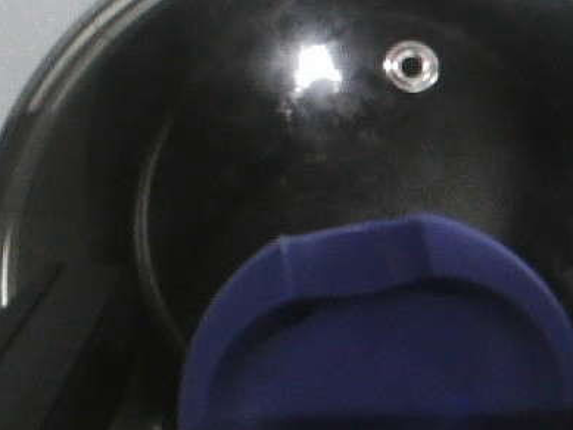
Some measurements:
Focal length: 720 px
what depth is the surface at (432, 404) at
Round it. 11 cm
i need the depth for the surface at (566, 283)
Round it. 23 cm
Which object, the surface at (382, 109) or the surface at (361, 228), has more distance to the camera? The surface at (382, 109)
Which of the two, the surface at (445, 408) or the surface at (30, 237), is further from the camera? The surface at (30, 237)
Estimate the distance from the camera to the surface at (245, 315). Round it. 11 cm
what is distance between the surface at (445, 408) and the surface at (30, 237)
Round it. 10 cm
